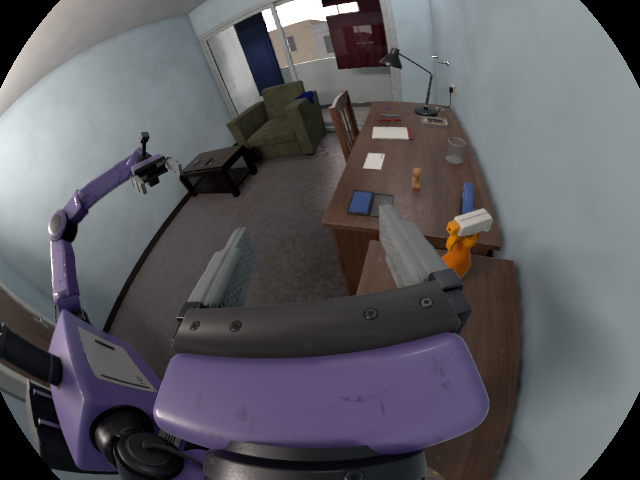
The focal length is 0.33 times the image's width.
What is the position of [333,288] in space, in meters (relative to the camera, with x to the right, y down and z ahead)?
(0.088, 0.315, 1.361)

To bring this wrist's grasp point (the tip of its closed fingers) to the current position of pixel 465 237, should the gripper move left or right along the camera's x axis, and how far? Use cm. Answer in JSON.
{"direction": "right", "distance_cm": 24.3}

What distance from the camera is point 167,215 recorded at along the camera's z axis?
2305 mm

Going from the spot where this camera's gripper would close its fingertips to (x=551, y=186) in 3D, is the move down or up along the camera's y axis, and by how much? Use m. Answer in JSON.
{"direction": "up", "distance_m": 0.110}

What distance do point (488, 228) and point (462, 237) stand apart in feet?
0.168

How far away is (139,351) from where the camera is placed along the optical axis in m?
1.289

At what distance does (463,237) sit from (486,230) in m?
0.046

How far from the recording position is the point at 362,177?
2.630 feet

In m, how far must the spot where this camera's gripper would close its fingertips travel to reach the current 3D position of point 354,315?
0.099

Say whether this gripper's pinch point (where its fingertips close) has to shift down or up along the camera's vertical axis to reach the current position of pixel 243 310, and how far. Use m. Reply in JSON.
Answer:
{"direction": "down", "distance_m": 0.030}

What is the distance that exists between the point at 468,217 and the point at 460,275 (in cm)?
15.6

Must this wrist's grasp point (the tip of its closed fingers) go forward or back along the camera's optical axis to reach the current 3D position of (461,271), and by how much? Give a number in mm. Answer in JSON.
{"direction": "forward", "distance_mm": 200}

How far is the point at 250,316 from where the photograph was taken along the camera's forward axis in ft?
0.214

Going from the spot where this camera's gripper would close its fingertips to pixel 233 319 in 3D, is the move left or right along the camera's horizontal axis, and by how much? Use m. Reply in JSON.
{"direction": "left", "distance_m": 0.025}

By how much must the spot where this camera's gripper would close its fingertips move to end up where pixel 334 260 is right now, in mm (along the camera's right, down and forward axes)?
(106, 149, 1337)

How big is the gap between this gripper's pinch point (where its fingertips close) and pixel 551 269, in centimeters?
48.9

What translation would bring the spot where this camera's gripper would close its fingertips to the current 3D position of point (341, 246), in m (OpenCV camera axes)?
(0.085, 0.030, 0.643)

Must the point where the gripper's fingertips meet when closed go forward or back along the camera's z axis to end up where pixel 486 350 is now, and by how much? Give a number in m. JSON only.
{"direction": "forward", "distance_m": 0.158}

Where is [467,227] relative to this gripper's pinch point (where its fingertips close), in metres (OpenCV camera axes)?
(0.218, -0.013, 0.105)

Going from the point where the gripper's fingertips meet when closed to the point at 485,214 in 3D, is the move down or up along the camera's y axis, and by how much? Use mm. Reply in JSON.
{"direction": "up", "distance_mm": 35}
